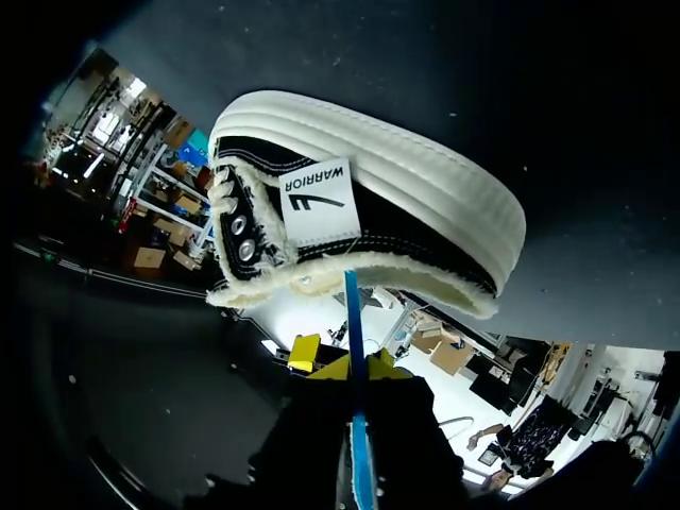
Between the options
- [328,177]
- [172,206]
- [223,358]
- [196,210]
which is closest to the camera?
[328,177]

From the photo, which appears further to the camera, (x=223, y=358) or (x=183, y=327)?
(x=223, y=358)

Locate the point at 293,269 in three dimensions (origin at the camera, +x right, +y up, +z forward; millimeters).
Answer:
(-26, 1, 93)

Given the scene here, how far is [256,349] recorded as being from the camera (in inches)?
152.01

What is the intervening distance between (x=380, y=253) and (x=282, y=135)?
0.269 ft

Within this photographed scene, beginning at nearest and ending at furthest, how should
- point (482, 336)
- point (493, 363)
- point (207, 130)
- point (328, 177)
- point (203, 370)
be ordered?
point (328, 177)
point (207, 130)
point (482, 336)
point (493, 363)
point (203, 370)

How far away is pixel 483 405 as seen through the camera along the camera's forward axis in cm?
245.2

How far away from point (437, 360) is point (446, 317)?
0.579 m

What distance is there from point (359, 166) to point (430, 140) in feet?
0.110

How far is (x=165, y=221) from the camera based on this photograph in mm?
1876

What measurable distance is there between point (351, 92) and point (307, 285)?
0.443 feet

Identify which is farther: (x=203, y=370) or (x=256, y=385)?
(x=256, y=385)

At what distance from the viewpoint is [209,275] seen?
369.7cm

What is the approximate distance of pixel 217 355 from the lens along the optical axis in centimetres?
325.4

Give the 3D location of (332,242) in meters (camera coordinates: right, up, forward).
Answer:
(-0.009, 0.012, 0.091)

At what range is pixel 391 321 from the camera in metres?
3.280

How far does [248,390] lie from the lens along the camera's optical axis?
3195mm

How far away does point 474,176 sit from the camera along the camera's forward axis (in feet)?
0.243

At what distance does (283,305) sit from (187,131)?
3448 millimetres

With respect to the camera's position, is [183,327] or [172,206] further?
[183,327]

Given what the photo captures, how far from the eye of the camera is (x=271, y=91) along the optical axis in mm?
100

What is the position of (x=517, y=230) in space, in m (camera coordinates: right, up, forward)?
(0.071, 0.018, 0.077)

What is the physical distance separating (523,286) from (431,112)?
0.481ft
